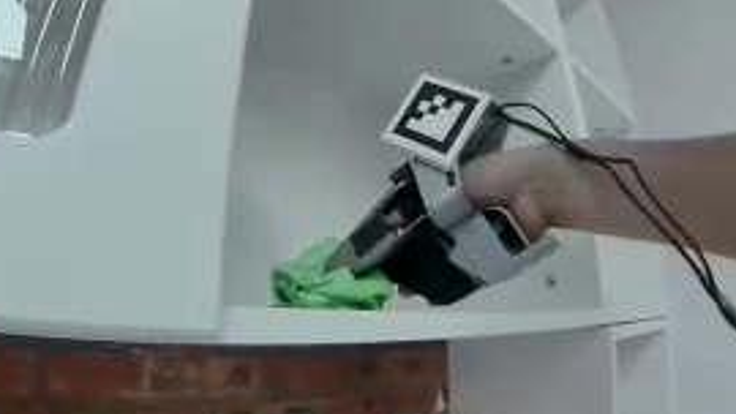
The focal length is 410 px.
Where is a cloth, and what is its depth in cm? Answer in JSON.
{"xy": [333, 284], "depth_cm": 33.6}
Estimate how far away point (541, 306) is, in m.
0.437
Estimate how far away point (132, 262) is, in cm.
12.3
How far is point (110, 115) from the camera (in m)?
0.128
